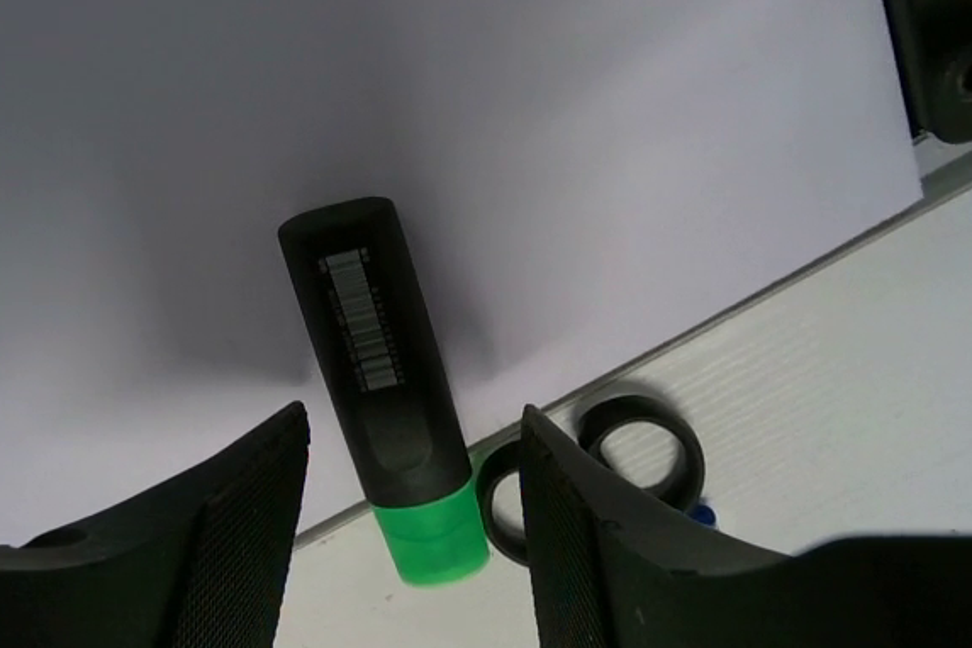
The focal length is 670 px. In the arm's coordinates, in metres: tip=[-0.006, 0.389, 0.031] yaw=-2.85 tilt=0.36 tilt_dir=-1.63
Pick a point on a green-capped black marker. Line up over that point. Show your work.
Green-capped black marker: pixel (389, 402)
Spot straight below the gripper: (411, 415)
Offset right in the image ~ -0.005 m
Offset up in the image ~ 0.004 m
Image right, in the arm's axes = (cos(yaw), sin(yaw)) = (cos(-2.85), sin(-2.85)) = (-0.958, -0.287)
Image up, in the arm's axes = (-sin(yaw), cos(yaw)) = (0.287, -0.958)
Move = offset right * image right + offset up * image up = -0.005 * (-0.958, -0.287) + 0.004 * (0.287, -0.958) = (0.006, -0.002) m
Goal = tip + move = (-0.006, 0.389) + (0.006, -0.002) = (0.000, 0.387) m
Length of the move = sqrt(0.006**2 + (-0.002)**2) = 0.006 m
Already lined up (within 0.02 m)? 0.006 < 0.02, so yes
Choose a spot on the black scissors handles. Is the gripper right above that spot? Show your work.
Black scissors handles: pixel (636, 452)
Spot straight below the gripper: (411, 415)
Offset right in the image ~ 0.063 m
Offset up in the image ~ -0.029 m
Image right, in the arm's axes = (cos(yaw), sin(yaw)) = (cos(-2.85), sin(-2.85)) = (-0.958, -0.287)
Image up, in the arm's axes = (-sin(yaw), cos(yaw)) = (0.287, -0.958)
Move = offset right * image right + offset up * image up = 0.063 * (-0.958, -0.287) + (-0.029) * (0.287, -0.958) = (-0.069, 0.010) m
Goal = tip + move = (-0.006, 0.389) + (-0.069, 0.010) = (-0.075, 0.399) m
Length of the move = sqrt((-0.069)**2 + 0.010**2) = 0.070 m
Lined up (within 0.02 m)? 0.070 >= 0.02, so no
